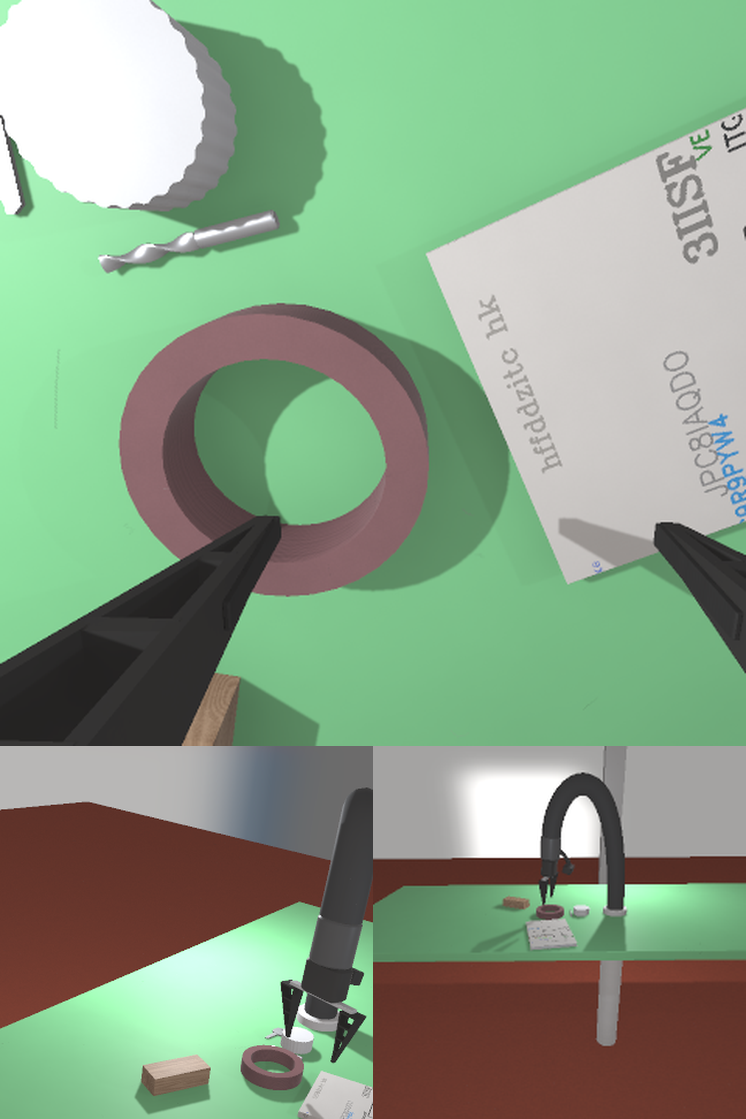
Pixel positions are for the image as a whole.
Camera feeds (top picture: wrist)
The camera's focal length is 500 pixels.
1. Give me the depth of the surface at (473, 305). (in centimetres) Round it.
16 centimetres
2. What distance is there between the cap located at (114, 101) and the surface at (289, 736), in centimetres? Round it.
27 centimetres
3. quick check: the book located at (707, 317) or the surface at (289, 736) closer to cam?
the book located at (707, 317)
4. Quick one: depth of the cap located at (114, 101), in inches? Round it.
6 inches
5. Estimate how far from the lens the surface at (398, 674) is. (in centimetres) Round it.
22 centimetres
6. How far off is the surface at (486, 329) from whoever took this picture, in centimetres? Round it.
17 centimetres
